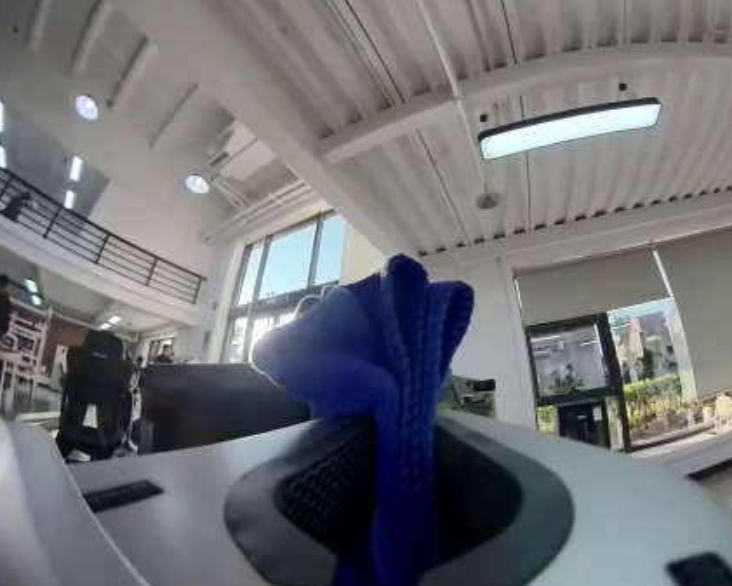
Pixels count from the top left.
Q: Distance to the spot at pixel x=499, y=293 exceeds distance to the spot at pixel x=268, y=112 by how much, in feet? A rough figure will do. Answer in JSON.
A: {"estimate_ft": 5}
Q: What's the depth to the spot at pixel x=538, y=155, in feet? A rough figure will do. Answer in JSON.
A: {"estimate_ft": 6}
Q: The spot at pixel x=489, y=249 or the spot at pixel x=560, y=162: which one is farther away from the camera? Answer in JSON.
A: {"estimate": "spot at pixel x=489, y=249"}
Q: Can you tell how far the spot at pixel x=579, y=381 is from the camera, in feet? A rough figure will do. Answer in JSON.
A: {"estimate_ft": 7}
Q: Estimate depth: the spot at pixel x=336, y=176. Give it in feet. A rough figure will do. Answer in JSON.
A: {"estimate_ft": 6}
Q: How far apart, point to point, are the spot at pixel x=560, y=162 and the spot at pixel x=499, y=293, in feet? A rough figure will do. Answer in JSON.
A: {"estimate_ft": 5}
